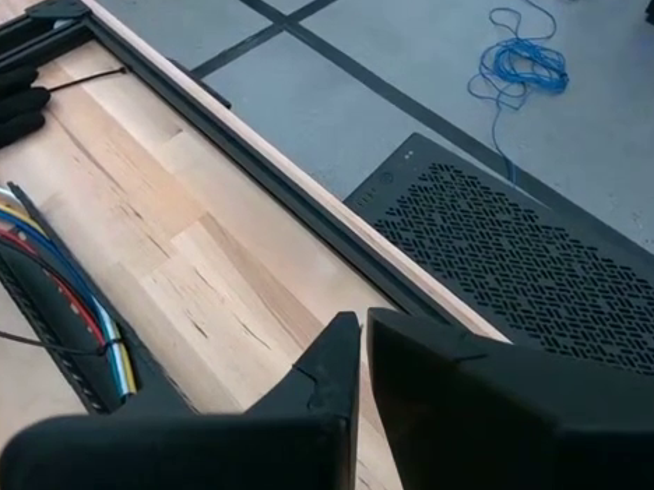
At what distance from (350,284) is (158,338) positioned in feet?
0.530

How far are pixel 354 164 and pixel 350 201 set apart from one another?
78.7 centimetres

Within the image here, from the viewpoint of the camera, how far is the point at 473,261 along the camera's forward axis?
0.688 m

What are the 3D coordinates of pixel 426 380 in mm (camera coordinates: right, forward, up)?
(17, 76, -23)

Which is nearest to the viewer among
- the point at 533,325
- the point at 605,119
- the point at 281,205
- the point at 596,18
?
the point at 281,205

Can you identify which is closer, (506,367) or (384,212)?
(506,367)

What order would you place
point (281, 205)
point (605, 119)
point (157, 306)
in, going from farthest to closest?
point (605, 119), point (281, 205), point (157, 306)

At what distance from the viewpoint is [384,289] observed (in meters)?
0.369

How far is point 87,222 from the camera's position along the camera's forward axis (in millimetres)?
419

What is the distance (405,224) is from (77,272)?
48.3 centimetres

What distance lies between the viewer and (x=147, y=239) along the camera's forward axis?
409 millimetres

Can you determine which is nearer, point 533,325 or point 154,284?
point 154,284

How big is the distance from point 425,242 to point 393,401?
2.070 feet

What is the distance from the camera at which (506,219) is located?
72.3 centimetres

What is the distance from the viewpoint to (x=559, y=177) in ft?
4.812

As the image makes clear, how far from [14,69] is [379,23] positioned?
1647 millimetres

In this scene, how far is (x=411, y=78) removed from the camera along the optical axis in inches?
67.17

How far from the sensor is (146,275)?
15.36 inches

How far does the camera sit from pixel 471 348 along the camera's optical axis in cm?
7.5

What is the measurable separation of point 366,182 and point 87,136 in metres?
0.430

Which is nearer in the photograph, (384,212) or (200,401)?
(200,401)

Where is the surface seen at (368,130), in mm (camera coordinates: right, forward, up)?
(143, 1580, 397)

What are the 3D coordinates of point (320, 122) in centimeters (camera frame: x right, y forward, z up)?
(-2.2, 160.2, 43.3)
